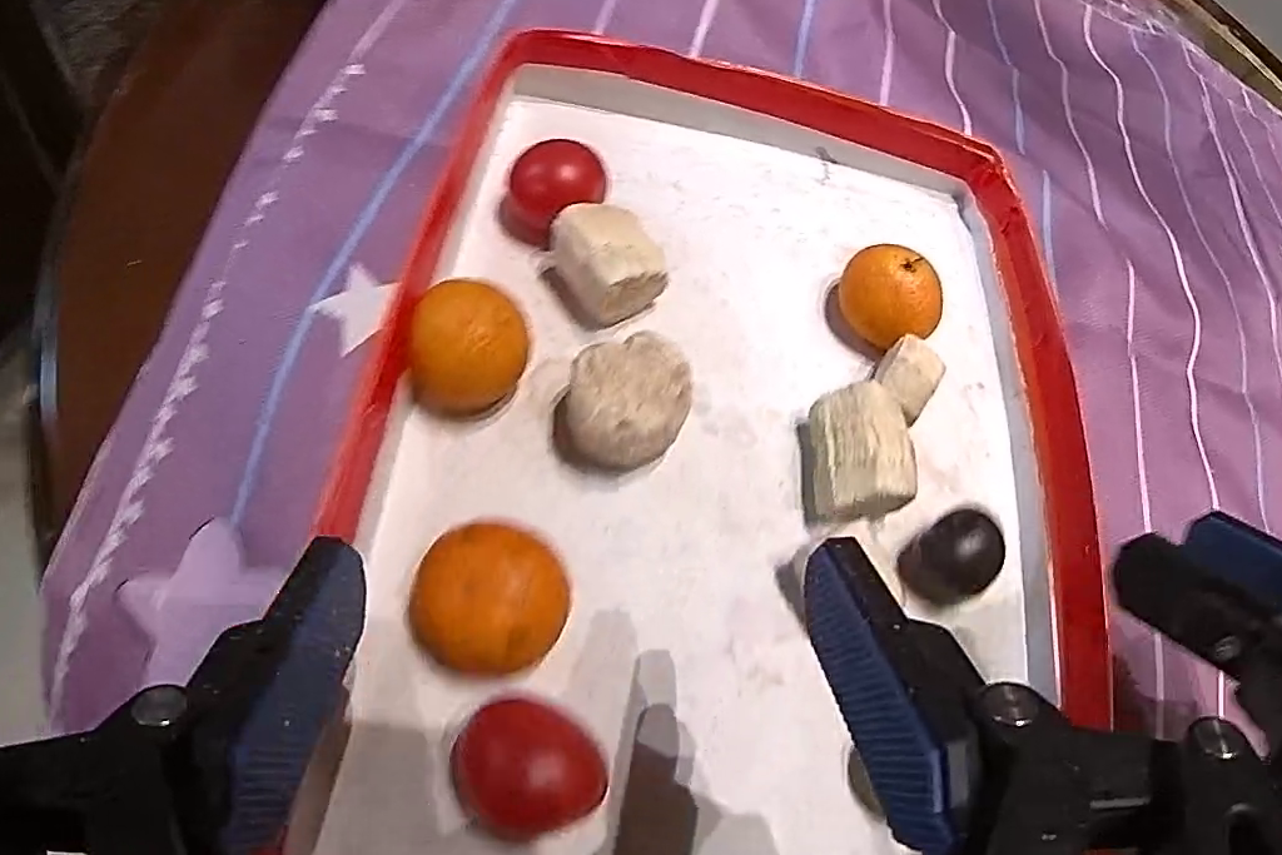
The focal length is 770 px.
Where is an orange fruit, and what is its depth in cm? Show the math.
Location: (488, 596)
Edges: (417, 571), (561, 629)
Size in the image = √((561 - 417)² + (629 - 571)²) = 155 px
Real size ≈ 3.4 cm
Depth = focal length · real size / size in the image = 770 · 3.4 / 155 = 16.9 cm
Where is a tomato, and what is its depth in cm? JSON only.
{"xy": [530, 771], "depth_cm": 14.0}
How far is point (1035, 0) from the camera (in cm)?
43.2
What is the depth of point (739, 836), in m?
0.16
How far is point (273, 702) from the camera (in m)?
0.08
